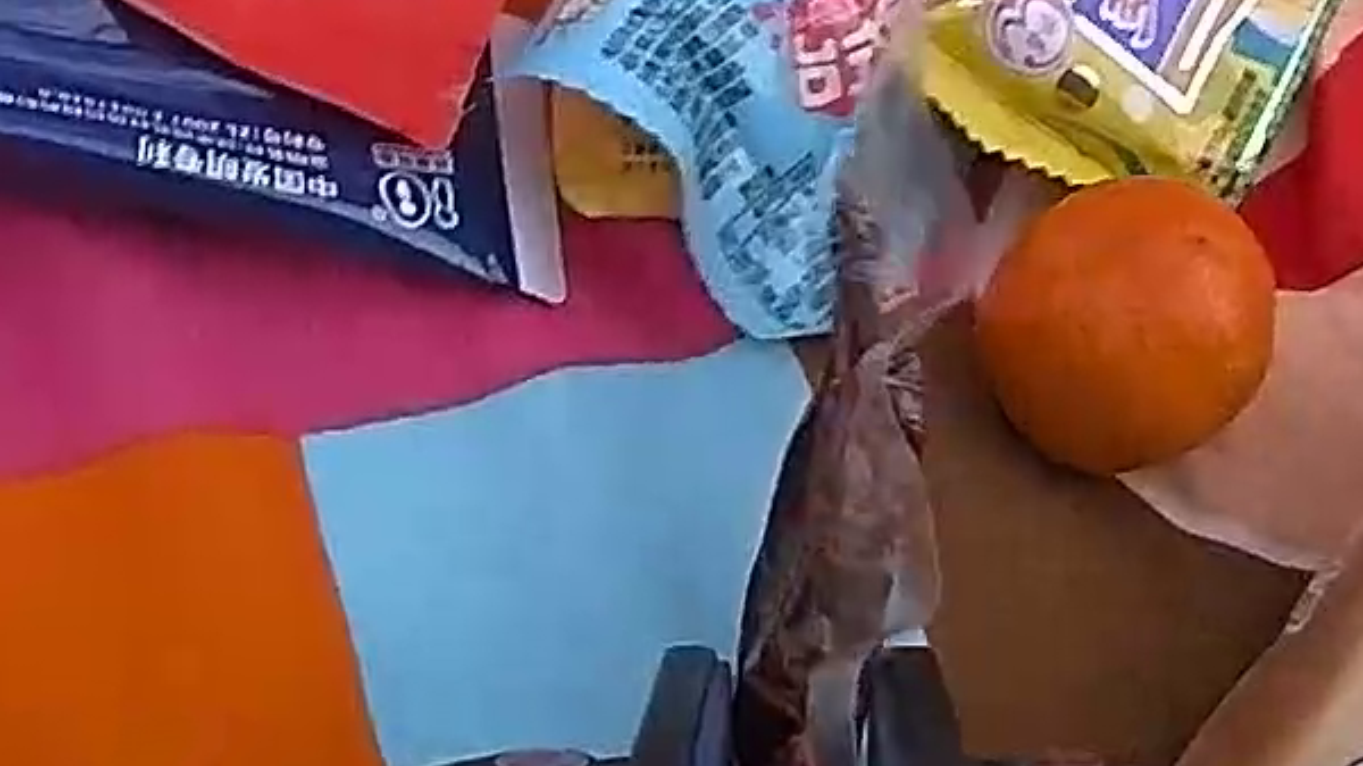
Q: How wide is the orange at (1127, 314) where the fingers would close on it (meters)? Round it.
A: Approx. 0.04 m
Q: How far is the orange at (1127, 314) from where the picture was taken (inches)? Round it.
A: Approx. 8 in
